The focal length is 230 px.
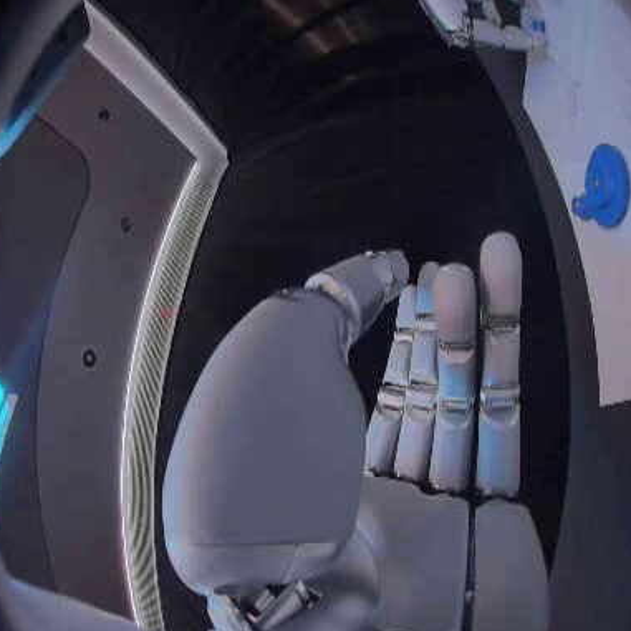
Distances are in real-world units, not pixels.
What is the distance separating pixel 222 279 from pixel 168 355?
0.589m

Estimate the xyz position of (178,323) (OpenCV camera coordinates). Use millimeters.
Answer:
(-864, 23, 1294)

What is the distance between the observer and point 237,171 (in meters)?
1.368

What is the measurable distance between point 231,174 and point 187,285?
65.2cm

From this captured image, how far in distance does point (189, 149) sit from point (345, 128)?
1.127 meters

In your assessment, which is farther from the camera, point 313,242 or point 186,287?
point 186,287

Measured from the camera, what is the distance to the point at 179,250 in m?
1.315

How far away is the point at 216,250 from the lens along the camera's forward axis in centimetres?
121.1

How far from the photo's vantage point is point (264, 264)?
0.927m

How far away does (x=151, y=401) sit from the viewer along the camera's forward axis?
1.168 m

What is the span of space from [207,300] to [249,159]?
76.0 cm

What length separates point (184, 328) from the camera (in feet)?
4.000

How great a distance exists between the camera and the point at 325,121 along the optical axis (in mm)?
990

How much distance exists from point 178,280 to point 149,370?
1.539 ft

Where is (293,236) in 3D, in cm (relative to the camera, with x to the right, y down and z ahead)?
(-8.7, -24.8, 87.2)

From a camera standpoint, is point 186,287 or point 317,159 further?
point 186,287

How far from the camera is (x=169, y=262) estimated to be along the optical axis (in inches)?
50.42

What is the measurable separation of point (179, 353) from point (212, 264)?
1.479 feet

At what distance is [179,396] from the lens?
110.1 cm

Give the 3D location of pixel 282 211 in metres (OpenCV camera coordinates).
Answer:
(-0.149, -0.364, 0.958)
